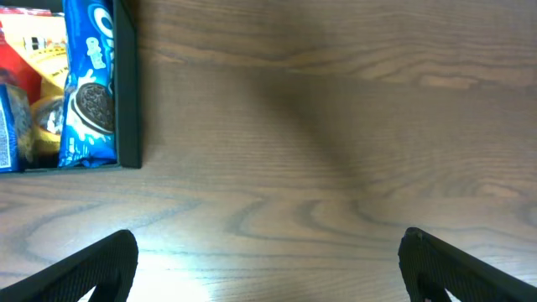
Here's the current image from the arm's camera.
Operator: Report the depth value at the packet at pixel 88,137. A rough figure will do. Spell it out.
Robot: twenty-three centimetres
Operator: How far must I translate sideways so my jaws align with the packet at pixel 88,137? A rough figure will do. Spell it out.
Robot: left: fifteen centimetres
